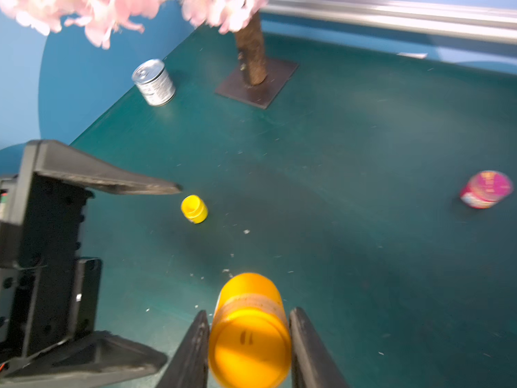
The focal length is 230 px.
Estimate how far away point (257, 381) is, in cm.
8.3
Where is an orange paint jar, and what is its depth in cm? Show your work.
Location: (249, 352)
Endpoints: (210, 333), (289, 336)
Size in pixels = √((289 - 210)² + (336 - 333)²) = 79 px
True size ≈ 2.8 cm
Depth = focal length × true size / size in pixels = 230 × 2.8 / 79 = 8.2 cm
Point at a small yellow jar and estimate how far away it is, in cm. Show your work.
Location: (194, 209)
Endpoints: (184, 199), (204, 219)
Size in pixels = √((204 - 184)² + (219 - 199)²) = 28 px
True size ≈ 4.4 cm
Depth = focal length × true size / size in pixels = 230 × 4.4 / 28 = 36.1 cm
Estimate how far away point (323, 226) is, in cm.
33.9
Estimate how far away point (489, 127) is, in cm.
36.9
